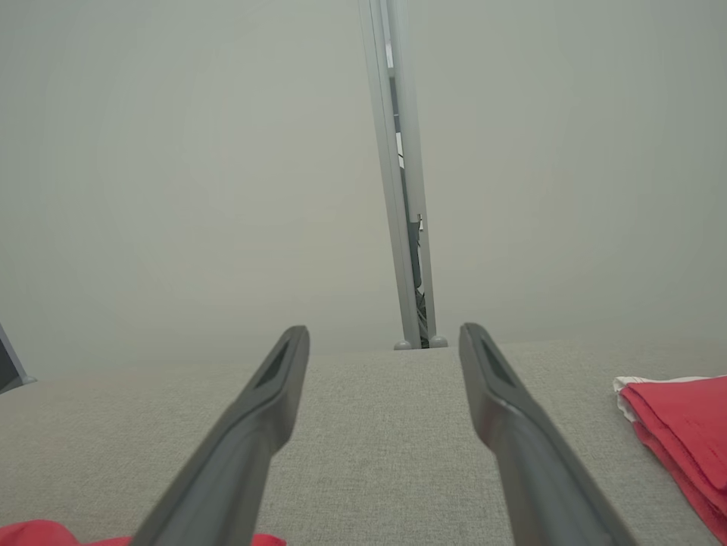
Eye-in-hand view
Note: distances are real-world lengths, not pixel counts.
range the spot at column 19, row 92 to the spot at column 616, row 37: 1.026 m
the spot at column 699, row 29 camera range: 0.550 m
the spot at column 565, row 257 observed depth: 0.679 m
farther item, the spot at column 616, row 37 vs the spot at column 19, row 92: The spot at column 19, row 92
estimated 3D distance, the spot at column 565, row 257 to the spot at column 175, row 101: 0.753 m
